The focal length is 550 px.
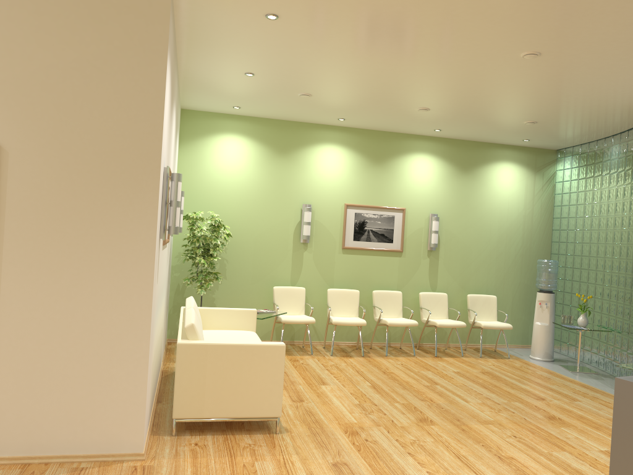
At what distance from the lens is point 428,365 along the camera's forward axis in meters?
7.42

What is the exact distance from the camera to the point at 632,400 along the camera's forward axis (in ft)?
8.10

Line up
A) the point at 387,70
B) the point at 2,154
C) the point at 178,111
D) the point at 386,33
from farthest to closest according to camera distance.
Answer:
the point at 178,111
the point at 387,70
the point at 386,33
the point at 2,154

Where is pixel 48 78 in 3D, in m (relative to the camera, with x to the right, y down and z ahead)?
(-1.80, -1.07, 3.68)

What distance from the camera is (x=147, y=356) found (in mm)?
3856

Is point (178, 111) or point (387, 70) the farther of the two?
point (178, 111)

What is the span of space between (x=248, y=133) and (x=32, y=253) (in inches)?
188

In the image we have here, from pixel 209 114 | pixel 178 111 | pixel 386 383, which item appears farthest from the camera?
pixel 209 114

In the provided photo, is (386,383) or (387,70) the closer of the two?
(387,70)

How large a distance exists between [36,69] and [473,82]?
13.5ft

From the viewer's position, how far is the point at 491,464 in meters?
4.17

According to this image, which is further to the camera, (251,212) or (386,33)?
(251,212)

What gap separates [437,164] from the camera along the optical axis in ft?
28.7

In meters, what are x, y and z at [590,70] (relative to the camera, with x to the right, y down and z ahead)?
(2.55, -1.56, 5.12)

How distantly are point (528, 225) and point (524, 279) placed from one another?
91 centimetres

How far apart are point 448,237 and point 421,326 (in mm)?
1482

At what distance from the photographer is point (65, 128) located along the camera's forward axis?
3710 mm

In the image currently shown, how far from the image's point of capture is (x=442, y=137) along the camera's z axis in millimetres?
8770

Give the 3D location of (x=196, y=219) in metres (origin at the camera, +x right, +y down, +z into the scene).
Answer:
(-1.52, -0.23, 6.98)

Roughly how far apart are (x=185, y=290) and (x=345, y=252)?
96.5 inches

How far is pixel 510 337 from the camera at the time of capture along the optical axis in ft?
29.9

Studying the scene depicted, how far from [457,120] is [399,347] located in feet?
11.6

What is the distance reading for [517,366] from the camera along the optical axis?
7695 mm
